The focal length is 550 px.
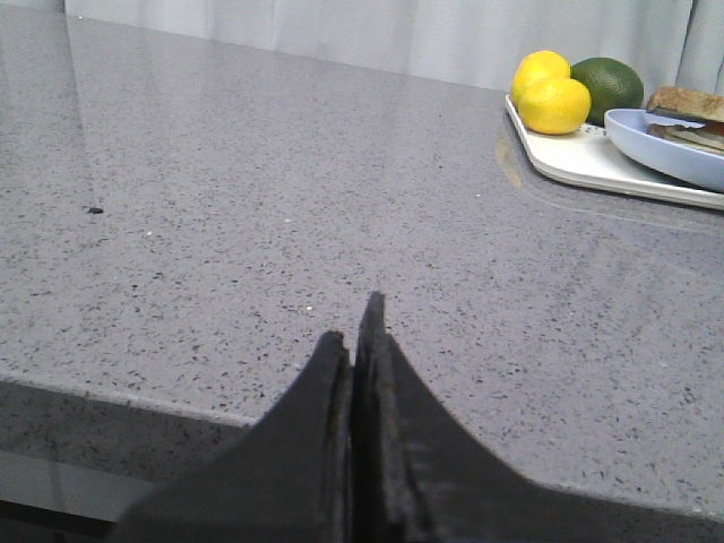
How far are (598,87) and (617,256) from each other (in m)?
0.328

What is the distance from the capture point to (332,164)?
409 millimetres

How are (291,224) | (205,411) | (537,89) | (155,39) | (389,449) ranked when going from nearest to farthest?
(389,449) → (205,411) → (291,224) → (537,89) → (155,39)

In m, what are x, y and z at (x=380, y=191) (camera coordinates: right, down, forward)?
(0.012, -0.037, 0.377)

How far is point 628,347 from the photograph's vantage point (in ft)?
0.837

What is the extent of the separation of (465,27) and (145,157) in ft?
1.602

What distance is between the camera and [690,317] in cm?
28.7

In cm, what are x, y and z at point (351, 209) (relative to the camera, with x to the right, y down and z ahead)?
(-0.7, -2.3, 34.6)

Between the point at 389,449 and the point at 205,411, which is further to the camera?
the point at 205,411

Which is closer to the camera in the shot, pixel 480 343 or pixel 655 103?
pixel 480 343

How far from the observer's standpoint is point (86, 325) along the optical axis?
21.9 centimetres

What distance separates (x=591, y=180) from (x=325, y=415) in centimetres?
39.8

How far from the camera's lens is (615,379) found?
23.4 cm

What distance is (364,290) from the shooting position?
26.7 cm

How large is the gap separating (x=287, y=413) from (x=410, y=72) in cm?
71.1

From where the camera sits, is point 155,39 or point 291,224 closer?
point 291,224

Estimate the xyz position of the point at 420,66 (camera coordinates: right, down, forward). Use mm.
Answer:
(76, -239, 739)

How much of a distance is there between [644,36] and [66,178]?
68.1 centimetres

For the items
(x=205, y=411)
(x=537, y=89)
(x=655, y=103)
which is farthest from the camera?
(x=537, y=89)

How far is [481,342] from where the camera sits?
244 mm

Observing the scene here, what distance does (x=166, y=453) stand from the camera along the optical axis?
192 millimetres

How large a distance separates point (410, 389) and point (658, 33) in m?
0.752

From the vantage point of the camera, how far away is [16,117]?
0.408m
